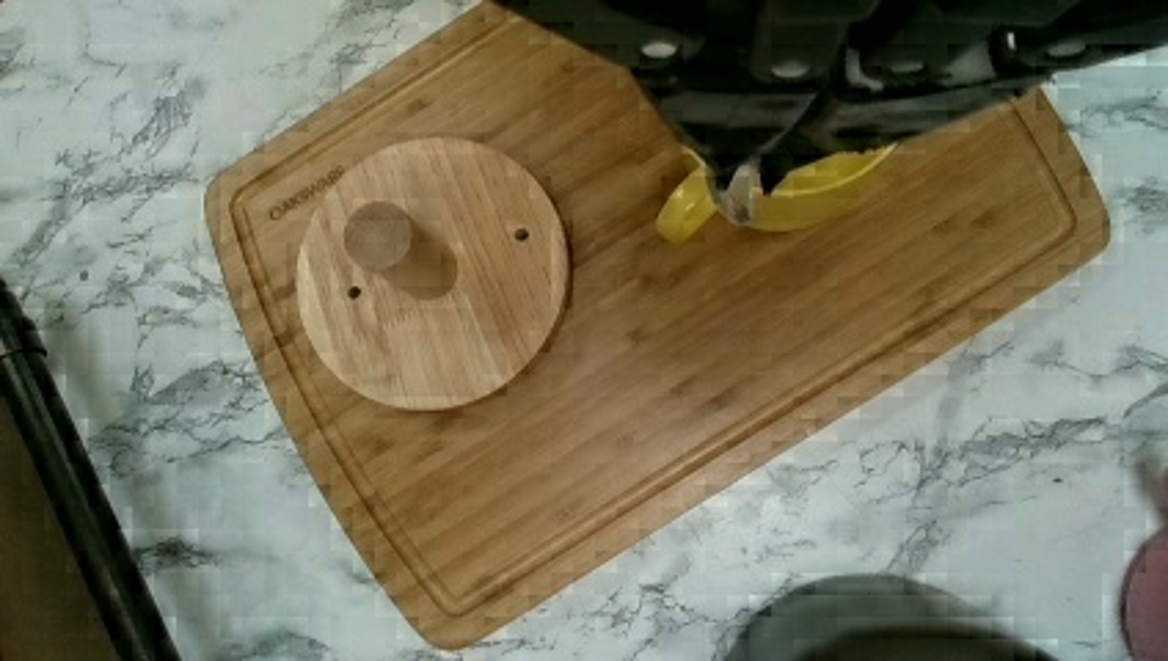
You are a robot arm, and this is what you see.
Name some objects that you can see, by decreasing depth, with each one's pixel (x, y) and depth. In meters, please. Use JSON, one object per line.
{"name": "wooden cutting board", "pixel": [670, 373], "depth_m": 0.432}
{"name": "round wooden lid", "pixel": [431, 274], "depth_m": 0.399}

